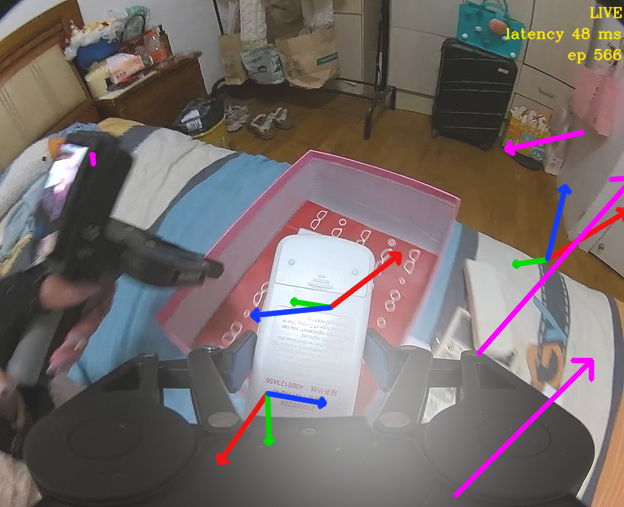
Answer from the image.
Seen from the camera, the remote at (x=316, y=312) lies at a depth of 12 centimetres.
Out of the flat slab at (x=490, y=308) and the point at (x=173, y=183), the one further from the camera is the point at (x=173, y=183).
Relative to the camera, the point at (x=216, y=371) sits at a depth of 8 centimetres.
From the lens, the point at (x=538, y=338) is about 29 centimetres away.
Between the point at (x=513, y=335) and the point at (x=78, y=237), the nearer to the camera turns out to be the point at (x=78, y=237).
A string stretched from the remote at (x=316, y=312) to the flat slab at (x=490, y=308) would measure 28 centimetres.
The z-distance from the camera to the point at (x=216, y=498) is 4 centimetres.
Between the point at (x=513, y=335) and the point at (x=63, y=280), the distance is 45 centimetres.
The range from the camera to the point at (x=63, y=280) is 13 centimetres.
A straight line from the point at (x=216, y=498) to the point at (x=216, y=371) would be 5 centimetres long.
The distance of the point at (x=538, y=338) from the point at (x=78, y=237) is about 47 centimetres.
